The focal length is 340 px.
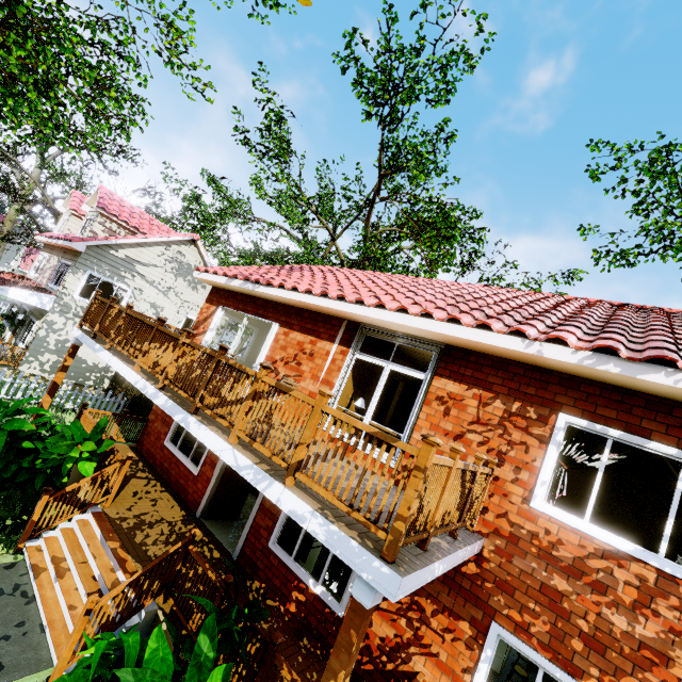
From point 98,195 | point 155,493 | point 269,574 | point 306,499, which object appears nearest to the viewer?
point 306,499

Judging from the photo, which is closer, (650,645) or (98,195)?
(650,645)

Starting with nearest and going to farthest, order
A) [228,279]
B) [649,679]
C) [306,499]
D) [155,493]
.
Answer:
[306,499]
[649,679]
[155,493]
[228,279]

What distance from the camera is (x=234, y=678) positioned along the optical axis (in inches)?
170

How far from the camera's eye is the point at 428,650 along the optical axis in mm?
4902

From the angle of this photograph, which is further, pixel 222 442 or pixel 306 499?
pixel 222 442

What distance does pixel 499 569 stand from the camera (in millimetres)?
4781

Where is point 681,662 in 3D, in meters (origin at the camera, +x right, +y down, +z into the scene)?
(3.66, 3.45, 3.66)

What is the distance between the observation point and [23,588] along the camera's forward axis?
5.55 m

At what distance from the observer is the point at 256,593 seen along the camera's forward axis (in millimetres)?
6512

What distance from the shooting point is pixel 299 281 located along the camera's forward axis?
8.88 meters

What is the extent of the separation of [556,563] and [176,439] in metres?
10.3

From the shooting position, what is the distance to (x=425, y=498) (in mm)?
3236

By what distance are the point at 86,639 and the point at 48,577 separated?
320 cm

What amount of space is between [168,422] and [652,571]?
35.7ft

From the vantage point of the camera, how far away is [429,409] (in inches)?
240

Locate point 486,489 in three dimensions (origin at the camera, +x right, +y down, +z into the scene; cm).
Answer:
(216, 221, 507)

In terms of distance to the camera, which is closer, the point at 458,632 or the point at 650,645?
the point at 650,645

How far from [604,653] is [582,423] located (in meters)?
2.64

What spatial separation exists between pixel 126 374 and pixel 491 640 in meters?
7.16

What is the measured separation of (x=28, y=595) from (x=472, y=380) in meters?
8.04

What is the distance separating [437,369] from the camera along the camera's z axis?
627 cm

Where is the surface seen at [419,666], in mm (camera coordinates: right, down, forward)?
(1126, 4680, 4902)
